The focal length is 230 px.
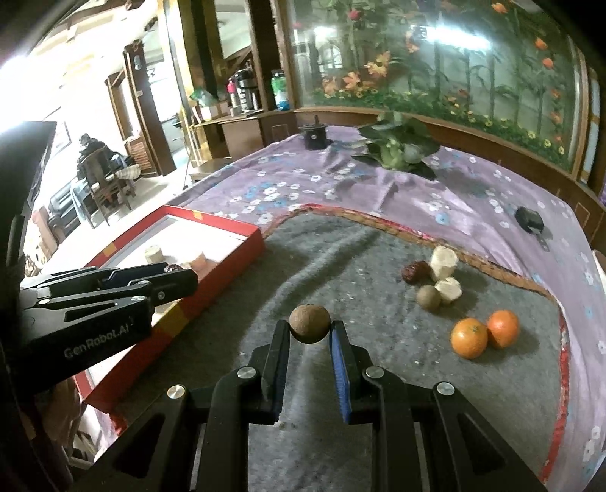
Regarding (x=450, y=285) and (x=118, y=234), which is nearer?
(x=450, y=285)

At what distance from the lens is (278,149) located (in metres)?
0.554

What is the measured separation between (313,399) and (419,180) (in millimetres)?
372

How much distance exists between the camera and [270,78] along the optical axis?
4.021 feet

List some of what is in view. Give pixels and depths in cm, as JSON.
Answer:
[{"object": "red date", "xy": [414, 272], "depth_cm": 20.8}, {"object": "grey mat", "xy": [341, 257], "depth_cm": 24.6}, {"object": "brown round fruit", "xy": [308, 323], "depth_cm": 11.3}]

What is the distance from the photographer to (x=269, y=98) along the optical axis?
1.321 m

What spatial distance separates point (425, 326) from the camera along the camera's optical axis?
183 mm

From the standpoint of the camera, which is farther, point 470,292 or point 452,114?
point 452,114

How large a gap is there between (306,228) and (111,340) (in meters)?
0.250

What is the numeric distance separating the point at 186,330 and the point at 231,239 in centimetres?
13.6

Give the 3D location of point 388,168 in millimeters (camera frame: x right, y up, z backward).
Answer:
(159, 191, -397)

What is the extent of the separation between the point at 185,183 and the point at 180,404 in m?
2.560

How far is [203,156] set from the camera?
195.0 cm

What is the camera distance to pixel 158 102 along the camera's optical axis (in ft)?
8.881

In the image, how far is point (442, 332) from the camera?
176 mm

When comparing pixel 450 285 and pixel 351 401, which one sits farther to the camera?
pixel 450 285

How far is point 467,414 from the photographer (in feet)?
0.164

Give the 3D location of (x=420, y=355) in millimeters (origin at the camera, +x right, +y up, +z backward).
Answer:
(94, -71, -165)
